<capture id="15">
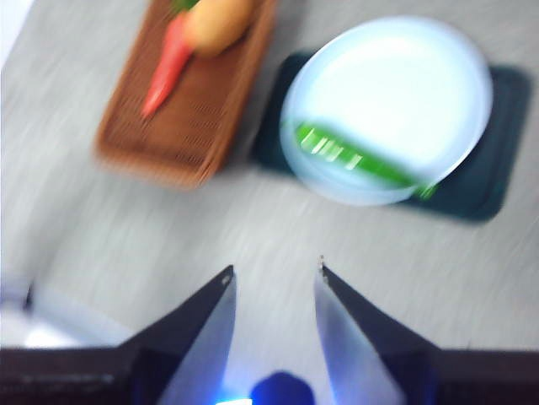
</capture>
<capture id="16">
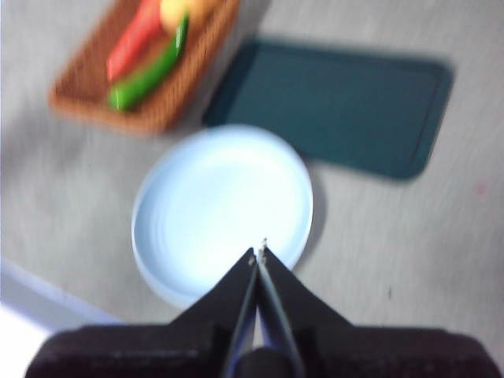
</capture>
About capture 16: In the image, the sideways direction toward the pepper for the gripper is left.
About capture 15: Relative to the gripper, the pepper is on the right.
